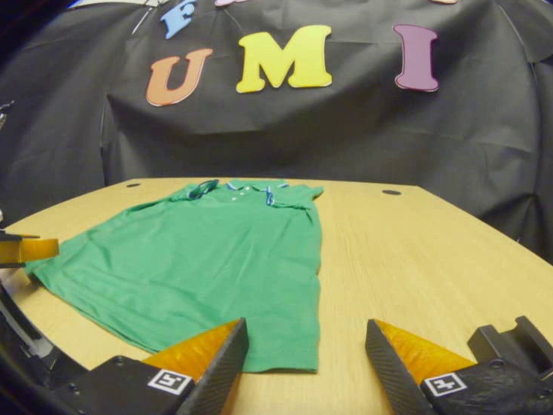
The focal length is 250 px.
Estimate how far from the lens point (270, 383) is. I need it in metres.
Approximately 0.115 m.

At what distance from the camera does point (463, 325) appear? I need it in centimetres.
Its depth is about 13.6 cm.

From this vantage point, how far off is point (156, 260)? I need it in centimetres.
27.7 cm.

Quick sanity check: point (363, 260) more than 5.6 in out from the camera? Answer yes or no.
Yes.

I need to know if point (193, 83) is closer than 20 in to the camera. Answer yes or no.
No.

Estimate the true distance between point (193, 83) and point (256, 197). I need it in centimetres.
It comes to 67.6 cm.

